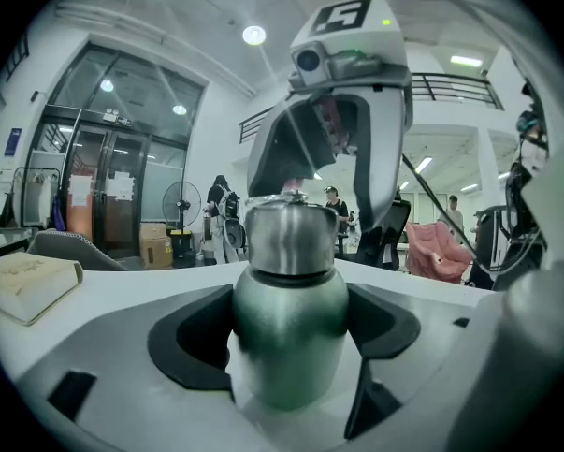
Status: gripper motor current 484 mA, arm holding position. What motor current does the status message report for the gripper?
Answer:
The gripper motor current is reported as 484 mA.
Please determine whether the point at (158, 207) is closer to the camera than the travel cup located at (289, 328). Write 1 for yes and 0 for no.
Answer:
0
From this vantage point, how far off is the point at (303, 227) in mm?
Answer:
68
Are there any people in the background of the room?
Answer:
Yes, several people.
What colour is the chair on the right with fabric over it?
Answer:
Pink
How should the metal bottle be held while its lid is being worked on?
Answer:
Grip its body firmly and keep it upright so it doesn't turn or tip.
